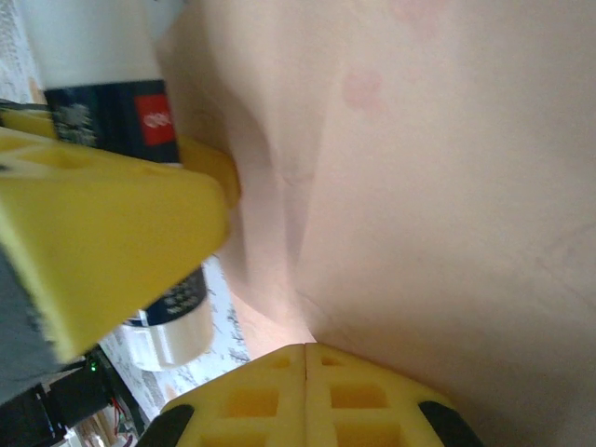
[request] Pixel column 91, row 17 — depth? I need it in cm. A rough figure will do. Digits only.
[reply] 7
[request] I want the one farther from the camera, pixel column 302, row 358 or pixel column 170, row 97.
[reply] pixel column 170, row 97
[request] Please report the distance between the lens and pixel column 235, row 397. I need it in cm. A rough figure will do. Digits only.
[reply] 7
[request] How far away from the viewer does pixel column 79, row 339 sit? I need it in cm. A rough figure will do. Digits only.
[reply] 6
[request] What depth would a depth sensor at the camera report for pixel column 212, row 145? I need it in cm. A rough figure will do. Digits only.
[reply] 11
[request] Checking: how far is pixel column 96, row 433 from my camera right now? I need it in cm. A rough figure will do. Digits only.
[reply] 51
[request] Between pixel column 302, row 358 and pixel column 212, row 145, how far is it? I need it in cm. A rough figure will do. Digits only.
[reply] 6
